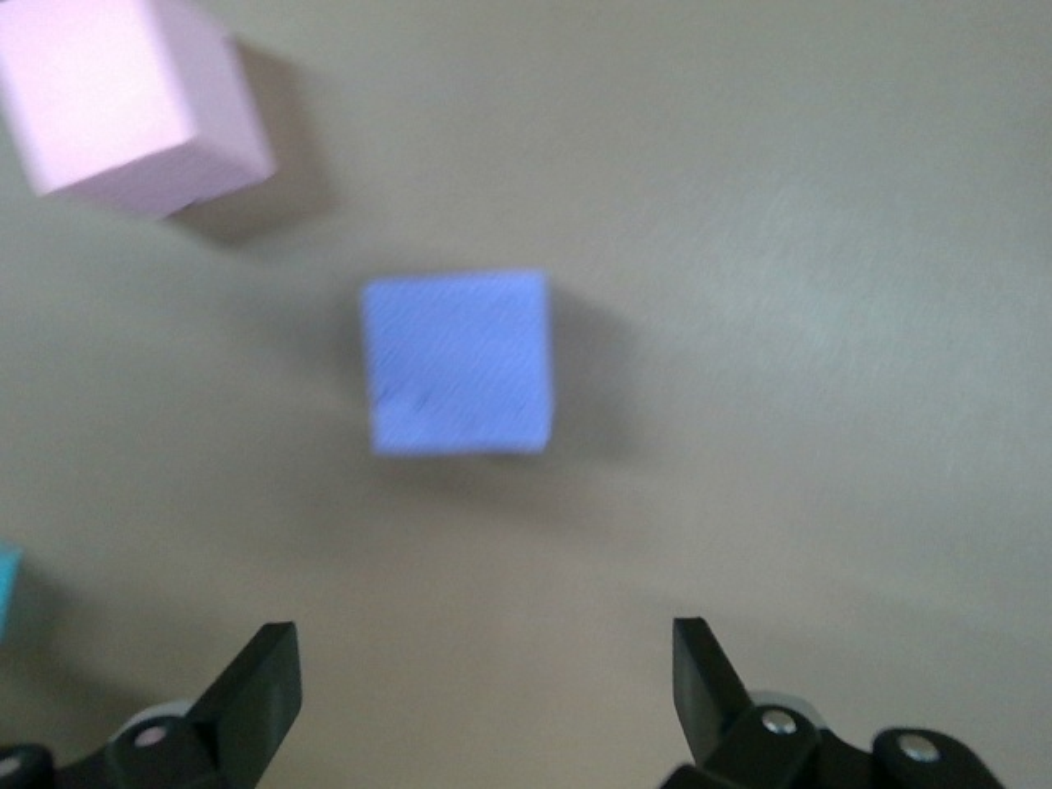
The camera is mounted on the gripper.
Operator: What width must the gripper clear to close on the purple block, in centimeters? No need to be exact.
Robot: 6
